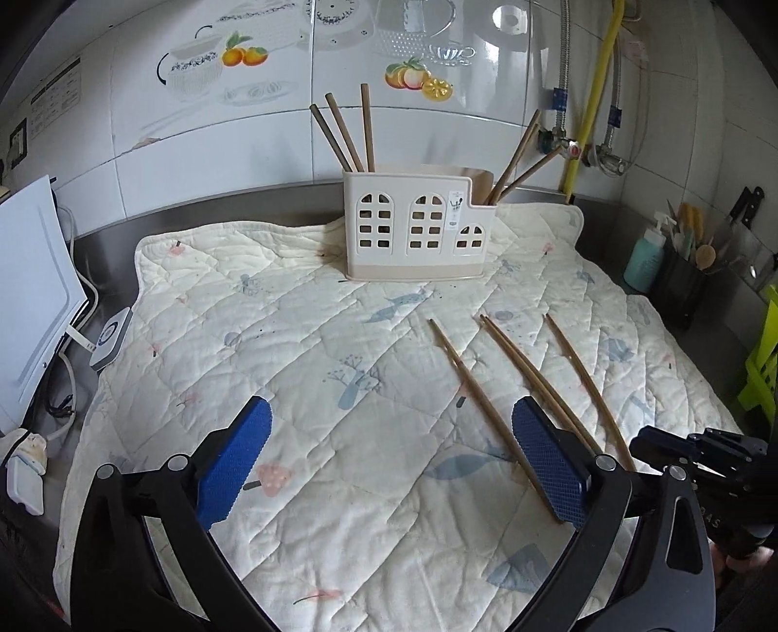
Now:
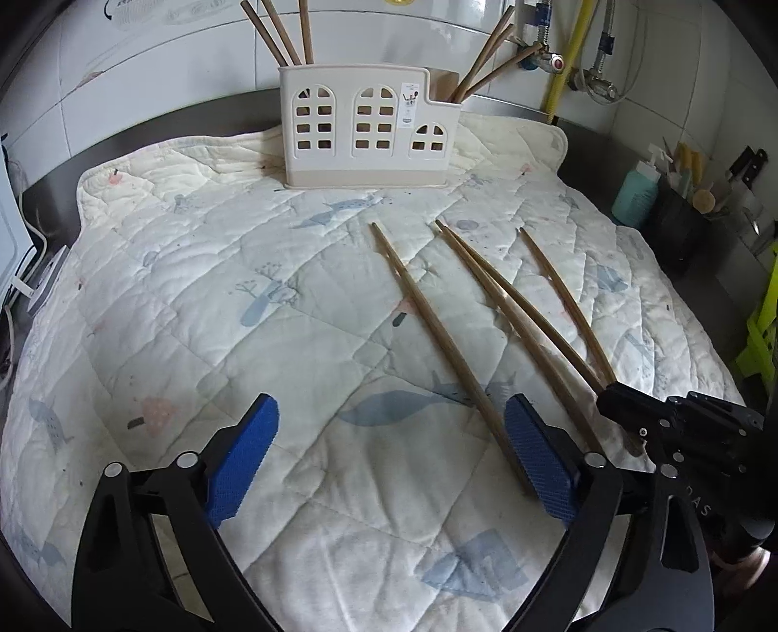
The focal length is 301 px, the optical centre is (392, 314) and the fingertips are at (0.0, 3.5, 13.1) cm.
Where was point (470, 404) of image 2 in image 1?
[514, 460]
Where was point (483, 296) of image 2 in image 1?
[520, 379]
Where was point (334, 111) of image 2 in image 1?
[392, 215]
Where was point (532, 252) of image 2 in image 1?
[556, 335]
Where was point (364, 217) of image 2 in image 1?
[422, 312]
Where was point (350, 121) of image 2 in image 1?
[406, 224]
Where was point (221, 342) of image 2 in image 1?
[324, 422]
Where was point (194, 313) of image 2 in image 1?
[293, 396]
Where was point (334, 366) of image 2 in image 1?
[418, 439]
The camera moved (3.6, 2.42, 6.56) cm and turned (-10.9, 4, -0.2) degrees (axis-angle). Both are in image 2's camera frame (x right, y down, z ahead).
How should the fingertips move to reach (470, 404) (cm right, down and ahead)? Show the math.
Match in image 1: (514, 460)
Lens distortion: too large to triangulate
Depth ≈ 15.5 cm
Right of the camera ≈ 4.3 cm
Down from the camera ≈ 4.9 cm
Offset = (right, down, depth) − fingertips = (4.3, 4.9, 15.5) − (0.0, 3.5, 13.1) = (4.3, 1.4, 2.4) cm
Would closing now pinch that exact spot? no
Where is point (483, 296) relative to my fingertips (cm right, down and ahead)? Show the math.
Match in image 1: (520, 379)
Lens distortion: too large to triangulate
Depth ≈ 21.2 cm
Right of the camera ≈ 6.6 cm
Down from the camera ≈ -1.3 cm
Offset = (right, down, depth) − fingertips = (6.6, -1.3, 21.2) − (0.0, 3.5, 13.1) = (6.6, -4.8, 8.1) cm
Would closing now pinch that exact spot? no
